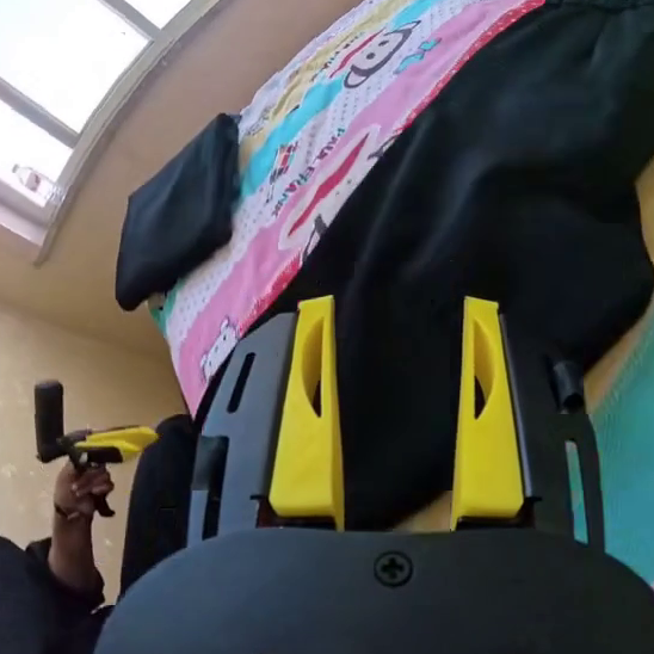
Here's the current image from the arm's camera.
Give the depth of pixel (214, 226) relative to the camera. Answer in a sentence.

Its depth is about 0.506 m.

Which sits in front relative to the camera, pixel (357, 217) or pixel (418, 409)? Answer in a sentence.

The closer one is pixel (418, 409).

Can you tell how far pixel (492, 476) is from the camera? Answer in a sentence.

I'd estimate 0.060 m.

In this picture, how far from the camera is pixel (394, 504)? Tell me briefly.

Estimated at 0.204 m.

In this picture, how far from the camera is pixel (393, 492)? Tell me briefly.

Around 0.203 m.

